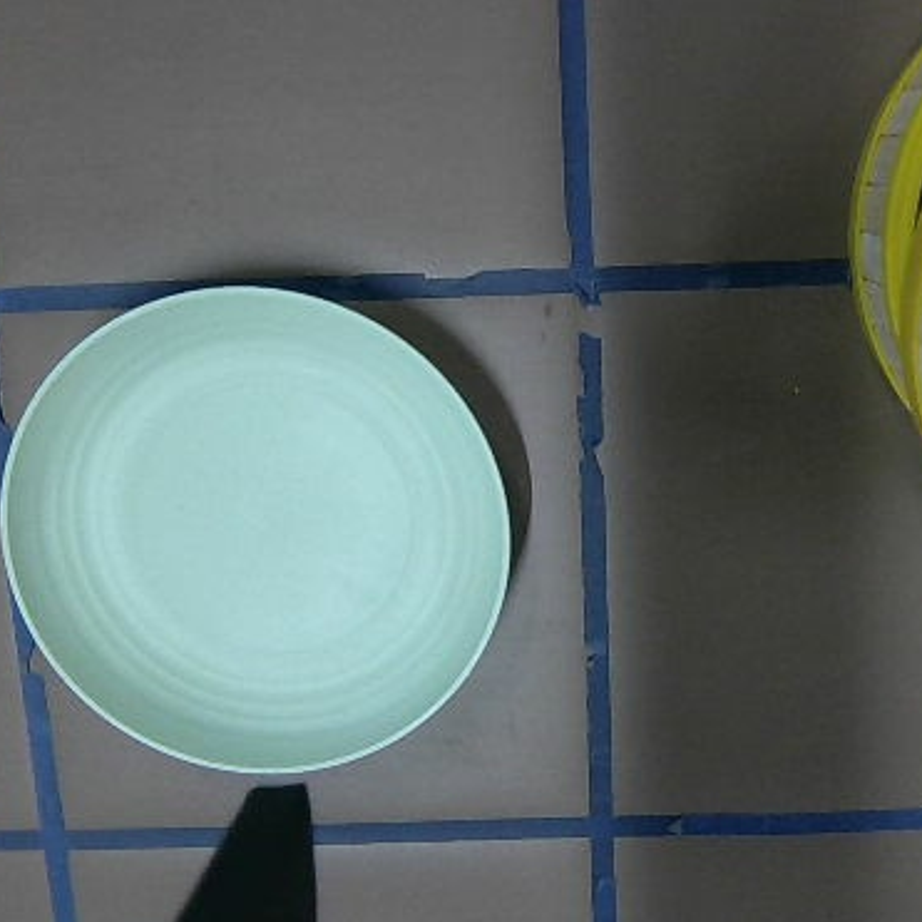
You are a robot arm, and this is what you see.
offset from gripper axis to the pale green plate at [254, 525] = Left by 14.4 centimeters, down by 3.0 centimeters
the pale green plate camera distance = 47.4 centimeters
